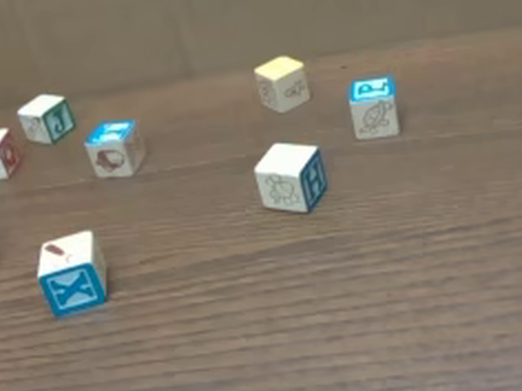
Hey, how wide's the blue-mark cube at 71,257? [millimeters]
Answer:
Probably around 36 mm.
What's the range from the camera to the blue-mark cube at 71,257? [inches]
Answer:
It's about 15.6 in away.
